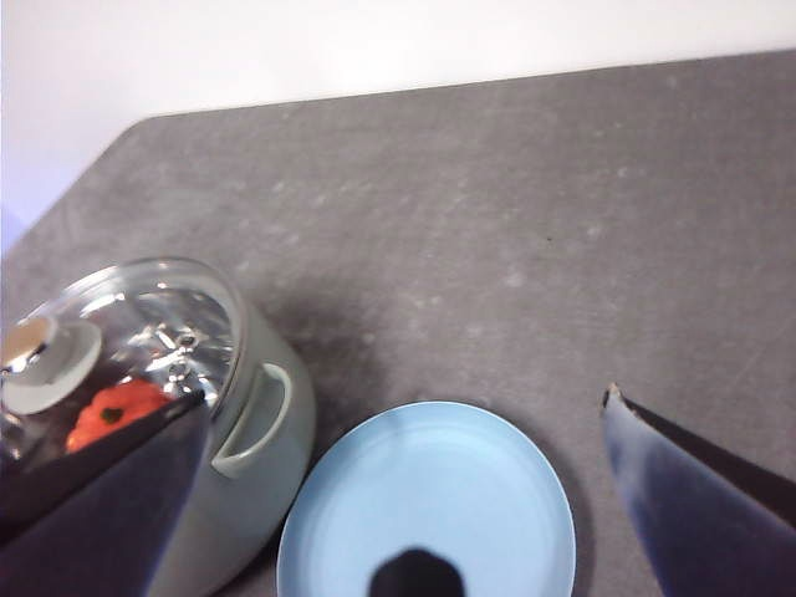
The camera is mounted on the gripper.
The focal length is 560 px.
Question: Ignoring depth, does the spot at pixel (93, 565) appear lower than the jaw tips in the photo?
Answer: Yep

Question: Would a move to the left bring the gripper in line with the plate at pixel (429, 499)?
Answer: Nope

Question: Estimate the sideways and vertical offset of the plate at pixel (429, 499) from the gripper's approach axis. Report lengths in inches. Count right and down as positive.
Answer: [0.6, 8.3]

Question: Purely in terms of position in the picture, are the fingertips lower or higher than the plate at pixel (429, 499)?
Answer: Higher

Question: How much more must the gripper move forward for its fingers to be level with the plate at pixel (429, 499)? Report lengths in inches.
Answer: 8.3

